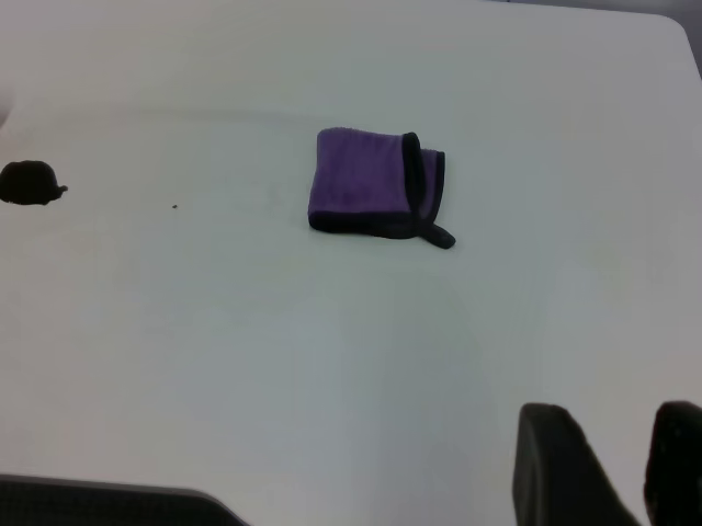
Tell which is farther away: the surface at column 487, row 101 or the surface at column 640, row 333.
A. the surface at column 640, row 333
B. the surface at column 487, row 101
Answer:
B.
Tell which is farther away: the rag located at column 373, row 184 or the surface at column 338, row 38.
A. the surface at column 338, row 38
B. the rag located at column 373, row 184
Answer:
A.
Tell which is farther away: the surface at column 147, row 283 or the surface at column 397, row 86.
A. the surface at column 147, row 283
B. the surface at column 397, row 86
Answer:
B.
